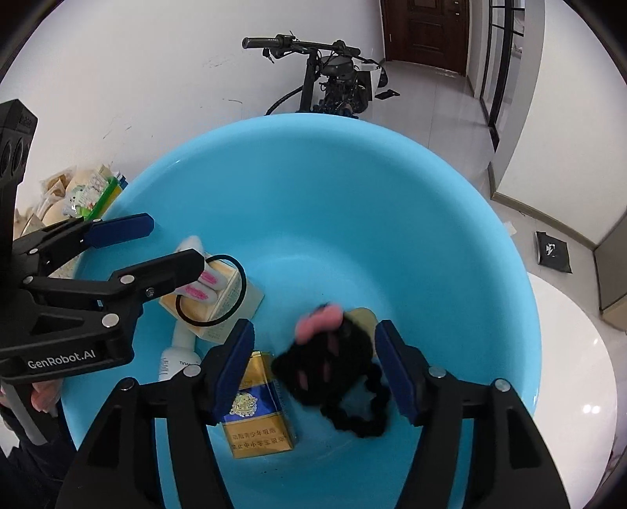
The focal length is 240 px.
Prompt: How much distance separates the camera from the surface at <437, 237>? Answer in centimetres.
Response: ~11.3 cm

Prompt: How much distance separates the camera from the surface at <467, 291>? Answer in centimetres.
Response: ~9.6 cm

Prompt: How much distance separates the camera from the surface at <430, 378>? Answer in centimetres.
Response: ~6.7 cm

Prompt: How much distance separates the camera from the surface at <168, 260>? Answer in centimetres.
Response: ~10.7 cm

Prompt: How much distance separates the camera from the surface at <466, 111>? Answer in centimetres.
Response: ~160.9 cm

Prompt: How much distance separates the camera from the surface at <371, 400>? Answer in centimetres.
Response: ~15.3 cm

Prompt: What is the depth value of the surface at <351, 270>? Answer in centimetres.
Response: ~20.5 cm

